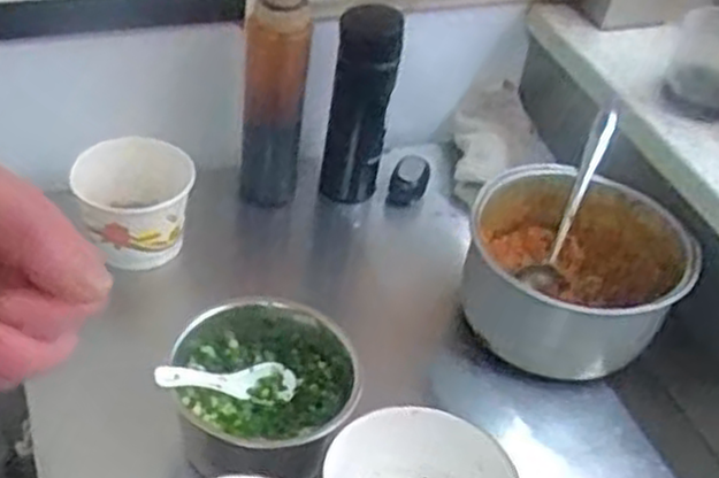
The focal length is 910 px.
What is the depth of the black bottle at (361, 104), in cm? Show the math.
Edge pixels: (375, 3), (349, 205)
Real size across the view ≈ 21.2 cm
Size in pixels = √((375 − 349)² + (205 − 3)²) = 204 px
Distance from the camera = focal length × real size ÷ size in pixels = 910 × 21.2 ÷ 204 = 94.6 cm
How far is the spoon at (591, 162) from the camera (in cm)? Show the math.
Edge pixels: (618, 111), (526, 285)
Real size across the view ≈ 19.6 cm
Size in pixels = √((618 − 526)² + (285 − 111)²) = 197 px
Distance from the camera = focal length × real size ÷ size in pixels = 910 × 19.6 ÷ 197 = 90.5 cm
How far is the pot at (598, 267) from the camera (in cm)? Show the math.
Edge pixels: (462, 269), (701, 269)
Real size across the view ≈ 23.1 cm
Size in pixels = 701 − 462 = 239 px
Distance from the camera = focal length × real size ÷ size in pixels = 910 × 23.1 ÷ 239 = 88.0 cm
